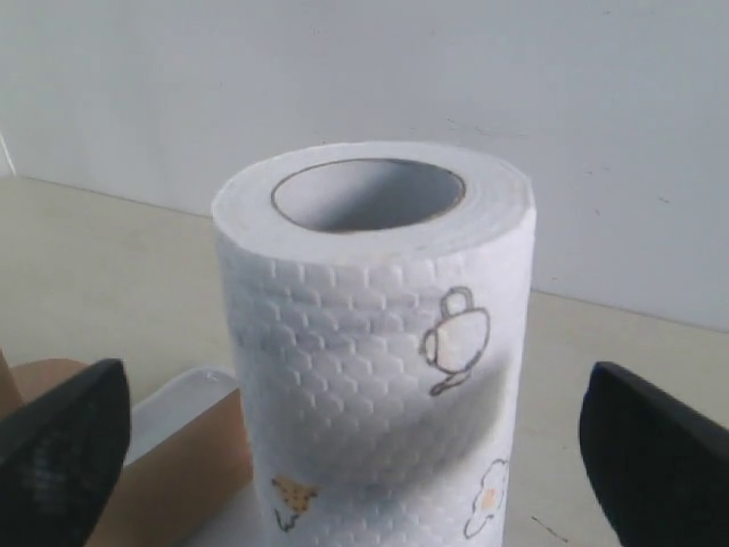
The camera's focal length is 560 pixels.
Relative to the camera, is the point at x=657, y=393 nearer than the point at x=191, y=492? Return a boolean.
true
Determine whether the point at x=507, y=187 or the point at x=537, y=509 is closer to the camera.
the point at x=507, y=187
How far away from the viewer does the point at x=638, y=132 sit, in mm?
432 mm
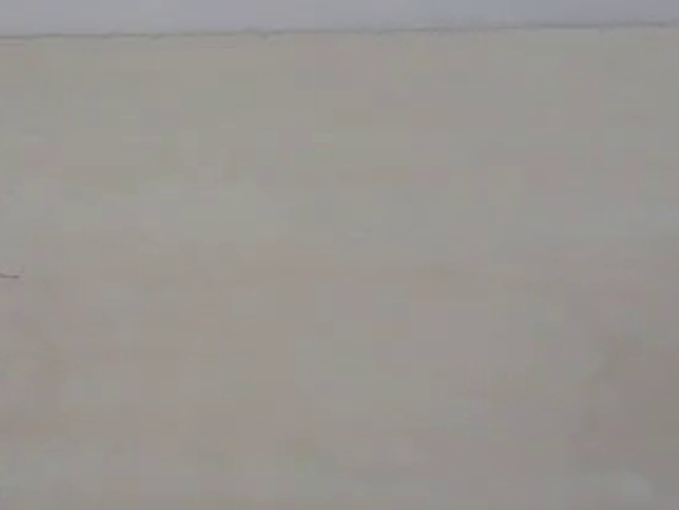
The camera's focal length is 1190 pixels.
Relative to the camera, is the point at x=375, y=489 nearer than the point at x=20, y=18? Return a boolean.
true
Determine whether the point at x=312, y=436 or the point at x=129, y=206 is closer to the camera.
the point at x=312, y=436
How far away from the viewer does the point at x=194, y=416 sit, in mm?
404 mm
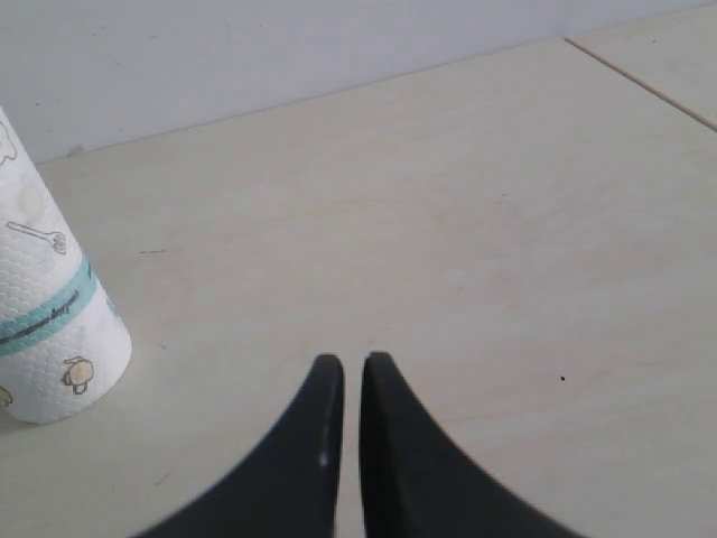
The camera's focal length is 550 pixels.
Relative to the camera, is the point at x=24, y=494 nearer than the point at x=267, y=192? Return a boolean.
true
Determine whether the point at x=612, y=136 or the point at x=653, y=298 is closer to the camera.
the point at x=653, y=298
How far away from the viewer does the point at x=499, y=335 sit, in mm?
334 mm
